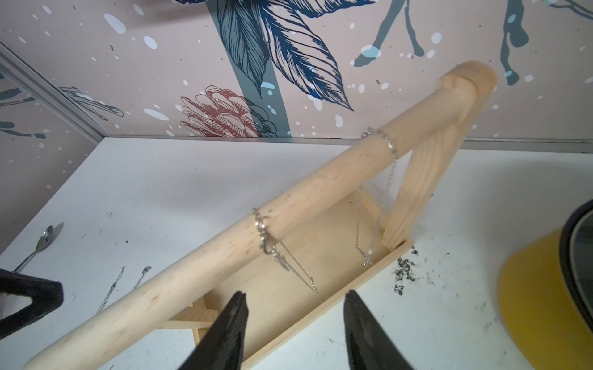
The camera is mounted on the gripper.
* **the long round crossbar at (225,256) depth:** 95 millimeters
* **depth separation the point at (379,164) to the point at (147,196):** 364 millimeters
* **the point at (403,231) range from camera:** 252 millimeters
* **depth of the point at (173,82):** 461 millimeters
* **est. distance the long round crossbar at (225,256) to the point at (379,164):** 84 millimeters
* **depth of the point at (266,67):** 387 millimeters
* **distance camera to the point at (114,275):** 378 millimeters
